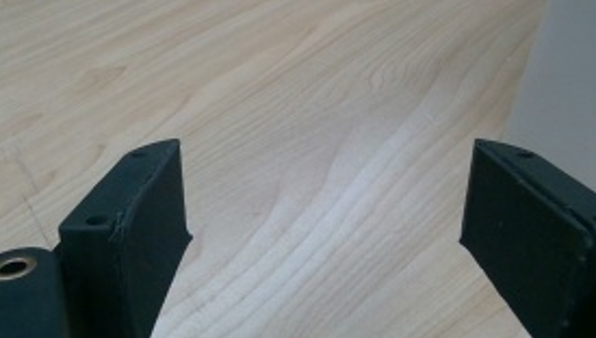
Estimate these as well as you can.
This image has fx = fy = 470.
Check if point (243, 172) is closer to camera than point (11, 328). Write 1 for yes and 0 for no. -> 0
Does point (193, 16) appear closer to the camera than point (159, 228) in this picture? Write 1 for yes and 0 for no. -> 0
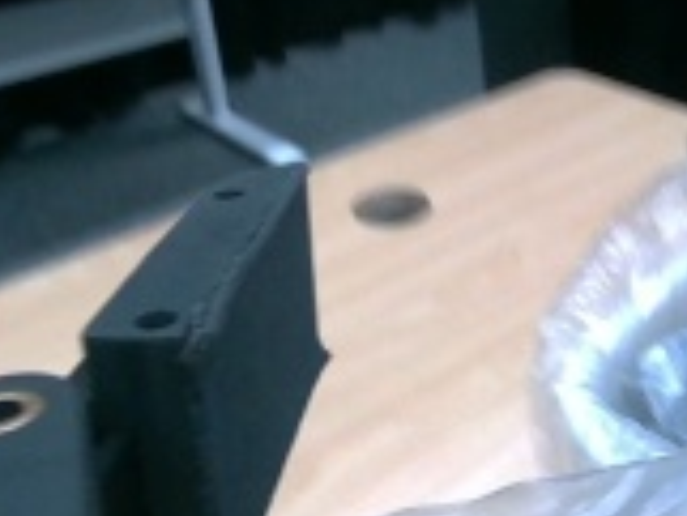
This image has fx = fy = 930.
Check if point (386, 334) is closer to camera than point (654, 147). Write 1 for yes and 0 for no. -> 1
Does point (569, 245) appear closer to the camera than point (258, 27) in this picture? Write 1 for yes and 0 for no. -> 1
